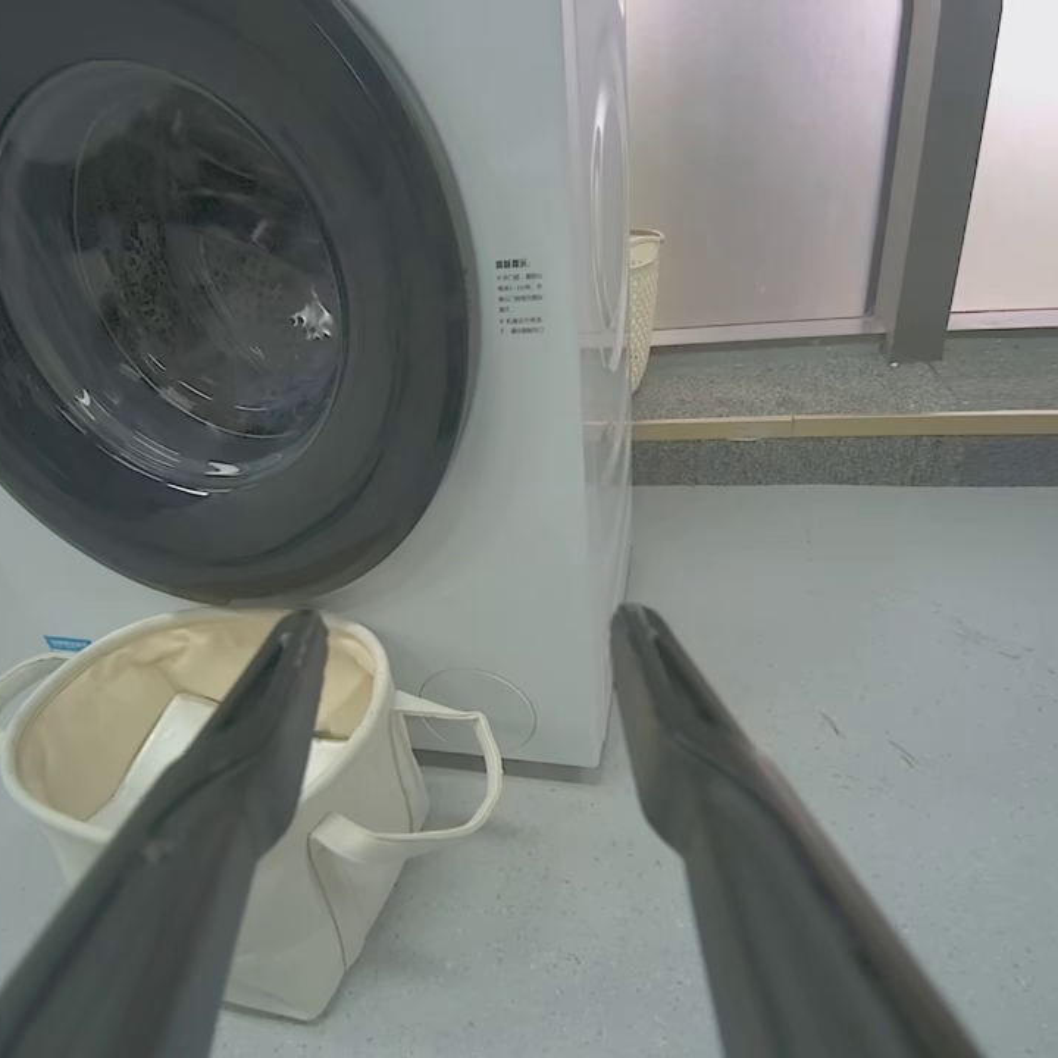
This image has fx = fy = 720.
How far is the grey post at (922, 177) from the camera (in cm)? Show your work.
Physical span ≈ 11.9 cm
Edge pixels: (889, 174), (972, 184)
Span in the image = √((972 − 889)² + (184 − 174)²) = 84 px
Depth = focal length × physical span ÷ span in the image = 720 × 11.9 ÷ 84 = 102.0 cm
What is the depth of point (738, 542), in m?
1.03
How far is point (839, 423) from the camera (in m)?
1.08
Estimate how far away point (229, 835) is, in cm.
7.4
